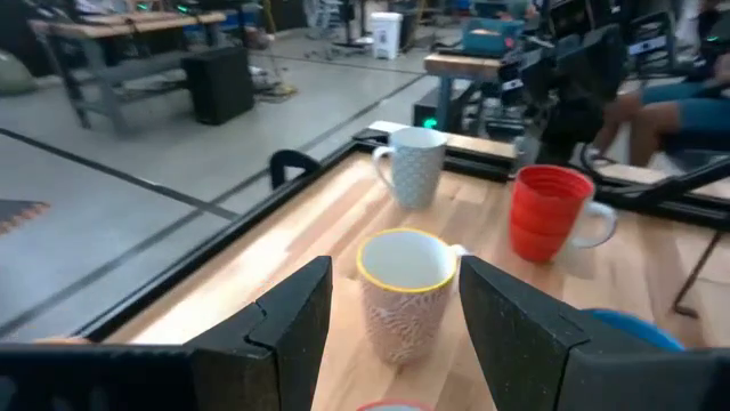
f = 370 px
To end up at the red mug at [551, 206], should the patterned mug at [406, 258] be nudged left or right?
right
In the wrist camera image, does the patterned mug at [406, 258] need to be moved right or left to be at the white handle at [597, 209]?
right
